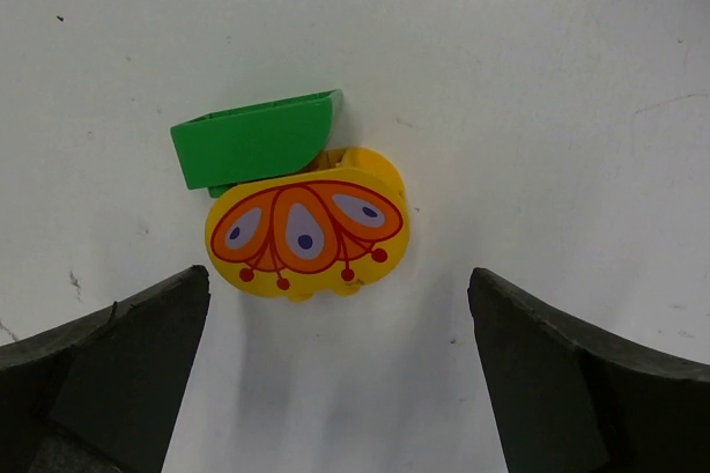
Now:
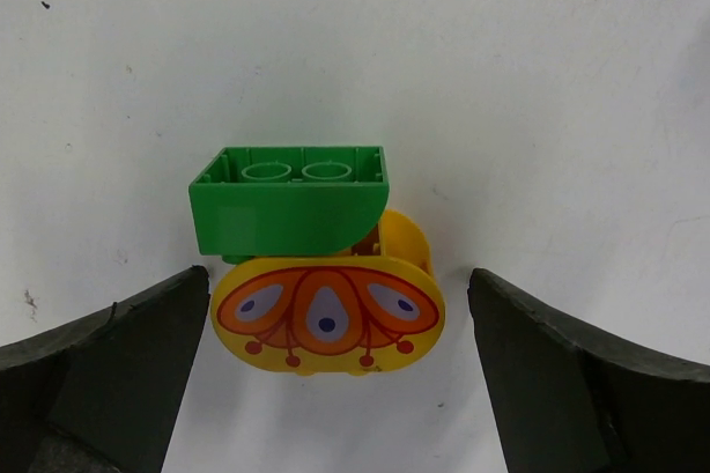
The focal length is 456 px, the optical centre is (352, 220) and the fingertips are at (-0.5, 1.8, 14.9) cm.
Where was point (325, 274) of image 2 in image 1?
[294, 191]
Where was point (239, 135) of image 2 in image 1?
[223, 100]
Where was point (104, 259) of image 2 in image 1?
[129, 233]
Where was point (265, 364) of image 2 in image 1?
[260, 292]
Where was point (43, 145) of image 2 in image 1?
[70, 136]
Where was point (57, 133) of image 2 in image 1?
[79, 124]
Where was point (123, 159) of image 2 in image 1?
[133, 137]
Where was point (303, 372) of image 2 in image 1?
[294, 296]
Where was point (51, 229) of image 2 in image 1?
[84, 211]
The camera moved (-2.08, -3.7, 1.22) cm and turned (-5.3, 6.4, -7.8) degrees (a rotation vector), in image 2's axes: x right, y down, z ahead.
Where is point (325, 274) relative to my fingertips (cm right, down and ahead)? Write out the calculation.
In image 1: (294, 191)
Lens distortion: small
Corrected for the turn = (294, 191) rotated by (5.3, -6.4, 7.8) degrees = (248, 136)
Shift in y = 136 − 274 = -138 px
Pixels from centre = 136 − 220 = -84 px
Depth = (focal length × move down − pixels from centre × move ahead) / shift = (456 × (-3.7) − (-84) × 1.22) / (-138) = (-1687.2 − (-102.48)) / (-138) = -1584.72 / (-138) = 11.5 cm
Right of the camera = (x − centre x) × depth / focal length = (325 − 352) × 11.5 / 456 = -0.7 cm
Down from the camera = (y − centre y) × depth / focal length = (274 − 220) × 11.5 / 456 = 1.4 cm
From the fingertips = (right, down, depth) − fingertips = (-0.7, 1.4, 11.5) − (-0.5, 1.8, 14.9) = (-0.2, -0.4, -3.4) cm
Would the fingertips close on that exact spot? no
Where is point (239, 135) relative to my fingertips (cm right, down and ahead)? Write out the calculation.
In image 1: (223, 100)
Lens distortion: small
Corrected for the turn = (223, 100) rotated by (5.3, -6.4, 7.8) degrees = (183, 27)
Shift in y = 27 − 135 = -108 px
Pixels from centre = 27 − 220 = -193 px
Depth = (focal length × move down − pixels from centre × move ahead) / shift = (456 × (-3.7) − (-193) × 1.22) / (-108) = (-1687.2 − (-235.46)) / (-108) = -1451.74 / (-108) = 13.4 cm
Right of the camera = (x − centre x) × depth / focal length = (239 − 352) × 13.4 / 456 = -3.3 cm
Down from the camera = (y − centre y) × depth / focal length = (135 − 220) × 13.4 / 456 = -2.5 cm
From the fingertips = (right, down, depth) − fingertips = (-3.3, -2.5, 13.4) − (-0.5, 1.8, 14.9) = (-2.8, -4.3, -1.5) cm
Would the fingertips close on that exact spot? no
